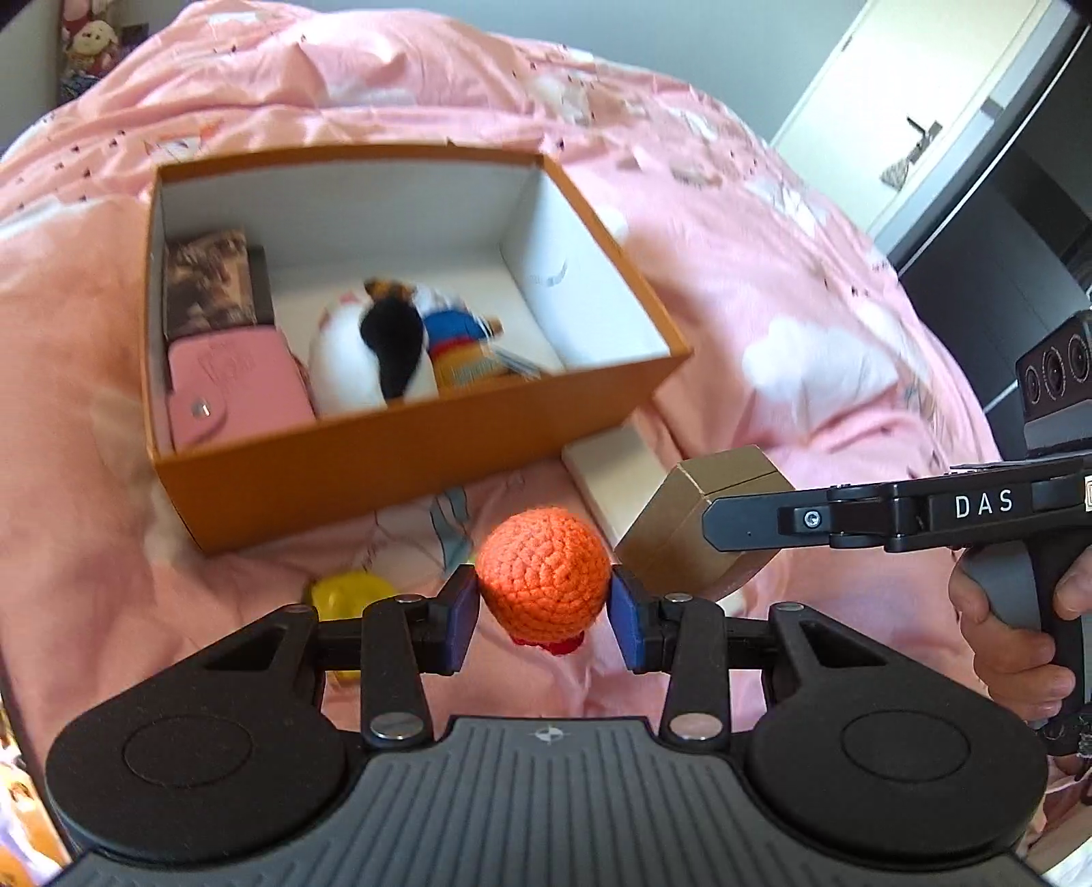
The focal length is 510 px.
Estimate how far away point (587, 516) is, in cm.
33.7
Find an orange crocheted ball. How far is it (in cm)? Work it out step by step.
Pixel: (543, 570)
Endpoints: (485, 538), (599, 615)
Size in the image = sqrt((599 - 485)^2 + (615 - 538)^2) = 138 px
True size ≈ 3.8 cm
Depth = focal length * true size / size in the image = 510 * 3.8 / 138 = 14.0 cm
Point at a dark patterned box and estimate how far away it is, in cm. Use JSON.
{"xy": [209, 284], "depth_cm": 24.6}
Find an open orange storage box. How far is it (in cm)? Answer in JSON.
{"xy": [410, 451], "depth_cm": 23.8}
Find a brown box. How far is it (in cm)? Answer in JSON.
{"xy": [690, 526], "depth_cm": 18.3}
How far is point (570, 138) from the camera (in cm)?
55.7
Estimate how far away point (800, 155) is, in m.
2.016
